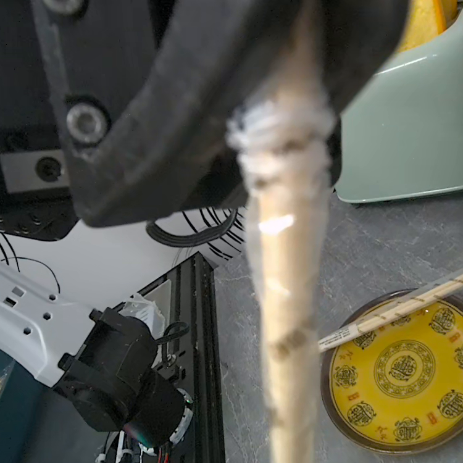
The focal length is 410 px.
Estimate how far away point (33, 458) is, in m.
0.56
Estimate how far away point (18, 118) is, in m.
0.10
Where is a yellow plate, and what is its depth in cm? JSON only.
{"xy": [408, 378], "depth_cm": 35.8}
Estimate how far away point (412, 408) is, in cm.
33.8
